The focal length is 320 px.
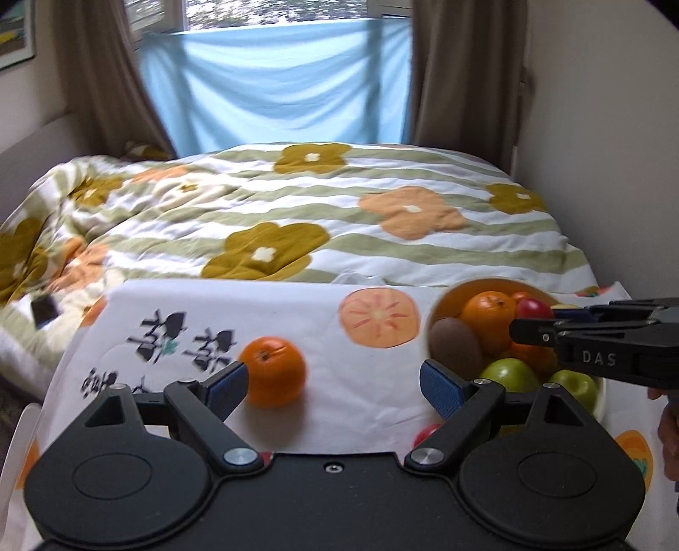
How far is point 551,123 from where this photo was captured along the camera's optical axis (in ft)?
2.862

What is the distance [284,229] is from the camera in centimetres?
75.6

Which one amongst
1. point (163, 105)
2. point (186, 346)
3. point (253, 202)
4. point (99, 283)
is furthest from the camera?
point (163, 105)

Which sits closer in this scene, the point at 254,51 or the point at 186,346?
the point at 186,346

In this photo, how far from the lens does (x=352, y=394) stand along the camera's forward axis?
0.259 metres

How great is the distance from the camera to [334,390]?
262 mm

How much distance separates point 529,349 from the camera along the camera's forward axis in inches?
8.71

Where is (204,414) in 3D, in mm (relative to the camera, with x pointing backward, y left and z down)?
(-79, 36, 34)

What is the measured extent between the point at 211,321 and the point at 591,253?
43.45 inches

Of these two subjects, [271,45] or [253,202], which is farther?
[271,45]

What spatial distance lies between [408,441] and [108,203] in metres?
1.156

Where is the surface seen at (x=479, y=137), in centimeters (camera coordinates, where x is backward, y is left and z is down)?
(-122.9, -67.3, -73.2)

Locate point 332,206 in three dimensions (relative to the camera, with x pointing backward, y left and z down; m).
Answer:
(-0.828, 0.006, -0.236)

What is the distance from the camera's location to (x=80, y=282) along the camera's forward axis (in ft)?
2.154

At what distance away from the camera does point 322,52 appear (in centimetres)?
113.1

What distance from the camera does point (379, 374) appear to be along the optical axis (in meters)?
0.272

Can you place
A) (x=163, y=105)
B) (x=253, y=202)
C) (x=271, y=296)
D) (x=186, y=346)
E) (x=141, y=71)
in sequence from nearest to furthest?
(x=186, y=346) < (x=271, y=296) < (x=253, y=202) < (x=141, y=71) < (x=163, y=105)

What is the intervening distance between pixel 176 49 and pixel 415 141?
4.158ft

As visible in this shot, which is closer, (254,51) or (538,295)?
(538,295)

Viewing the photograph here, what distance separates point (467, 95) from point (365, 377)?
54.08 inches

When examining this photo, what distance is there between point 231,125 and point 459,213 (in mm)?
1184

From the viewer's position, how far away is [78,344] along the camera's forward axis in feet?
0.919

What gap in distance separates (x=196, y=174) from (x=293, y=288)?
0.903 m
